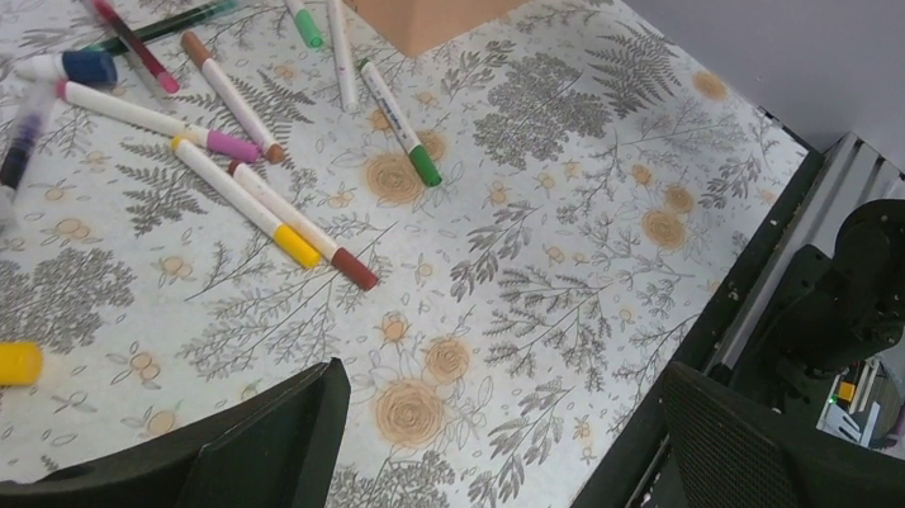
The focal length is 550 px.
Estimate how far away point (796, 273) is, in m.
0.460
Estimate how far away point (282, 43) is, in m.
0.420
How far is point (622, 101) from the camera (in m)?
0.512
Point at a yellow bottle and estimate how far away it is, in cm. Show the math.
Position in the image: (4, 362)
Edge pixels: (6, 342), (6, 385)
Size in pixels = 385 - 342 = 43 px
Actual size ≈ 2.1 cm
Distance = focal length * actual size / size in pixels = 550 * 2.1 / 43 = 26.9 cm
